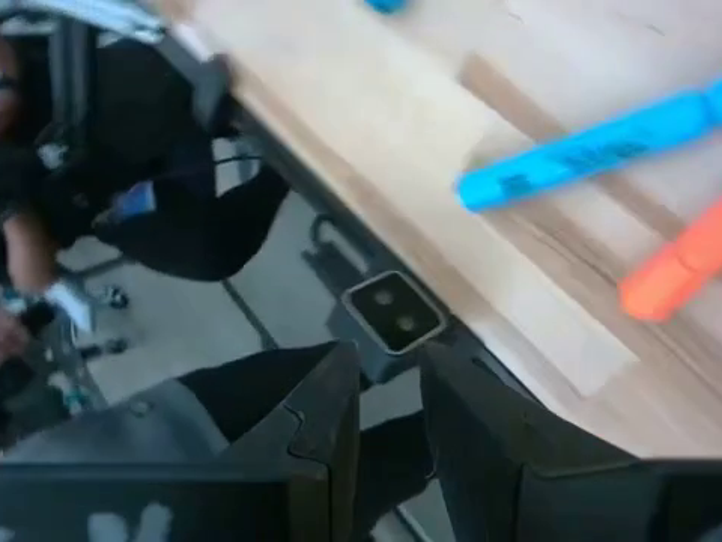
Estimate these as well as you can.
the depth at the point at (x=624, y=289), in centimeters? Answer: 19.0
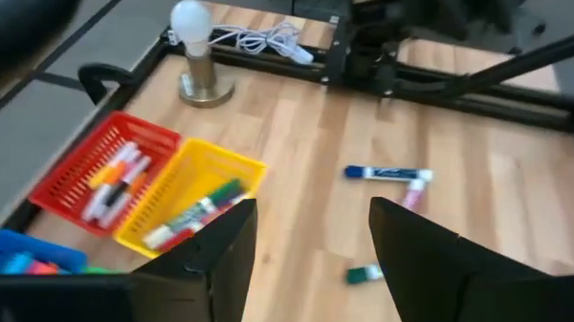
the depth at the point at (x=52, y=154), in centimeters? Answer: 144.2
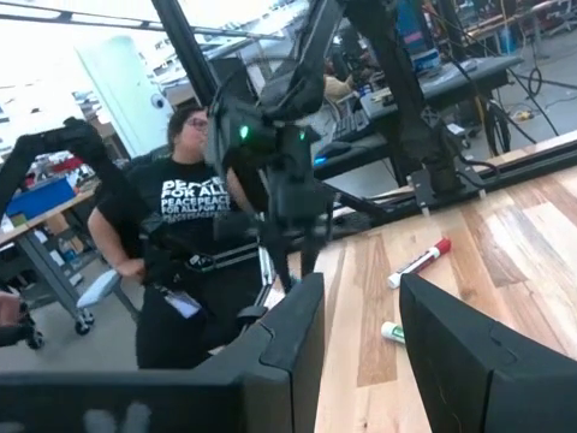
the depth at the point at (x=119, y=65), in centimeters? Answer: 383.1
